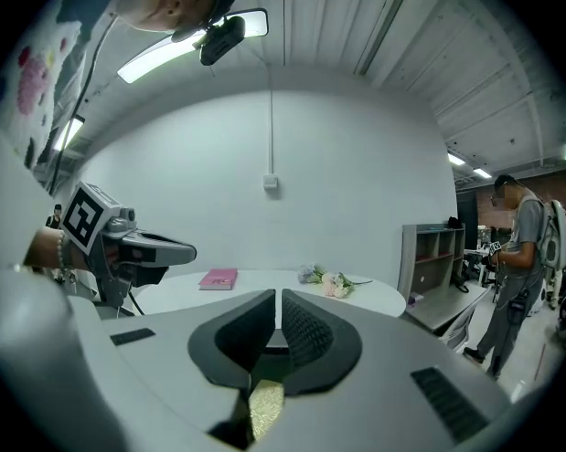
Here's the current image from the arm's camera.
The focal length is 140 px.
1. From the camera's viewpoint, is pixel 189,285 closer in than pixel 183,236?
yes
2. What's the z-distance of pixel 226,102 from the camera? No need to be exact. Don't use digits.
eighty-three centimetres
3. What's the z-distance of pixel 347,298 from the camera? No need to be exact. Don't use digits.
forty-eight centimetres
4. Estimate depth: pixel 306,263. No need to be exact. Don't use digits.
eighty-four centimetres
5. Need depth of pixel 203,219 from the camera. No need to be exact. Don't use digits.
eighty-four centimetres
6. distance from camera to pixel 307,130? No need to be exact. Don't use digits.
eighty-three centimetres
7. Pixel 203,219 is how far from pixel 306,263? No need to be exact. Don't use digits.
seventy-three centimetres
